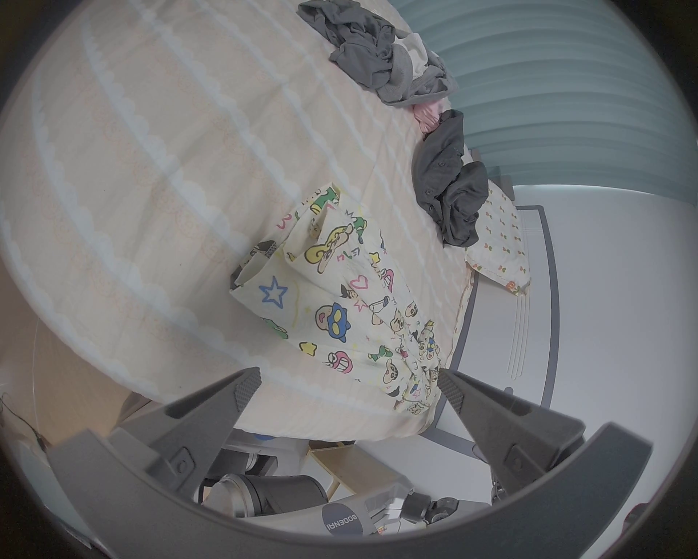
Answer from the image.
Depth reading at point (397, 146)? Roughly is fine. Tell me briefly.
Around 32 centimetres.
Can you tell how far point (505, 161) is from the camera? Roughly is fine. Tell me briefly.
Close to 105 centimetres.
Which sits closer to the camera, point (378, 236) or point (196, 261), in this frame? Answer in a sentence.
It looks like point (196, 261) is nearer.
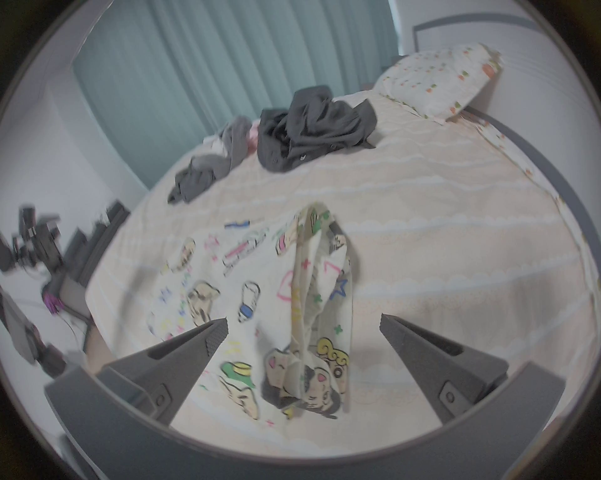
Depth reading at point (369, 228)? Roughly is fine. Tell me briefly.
Around 19 centimetres.
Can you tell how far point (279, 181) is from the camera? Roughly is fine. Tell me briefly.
Close to 31 centimetres.
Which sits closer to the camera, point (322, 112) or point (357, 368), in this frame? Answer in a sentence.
It looks like point (357, 368) is nearer.
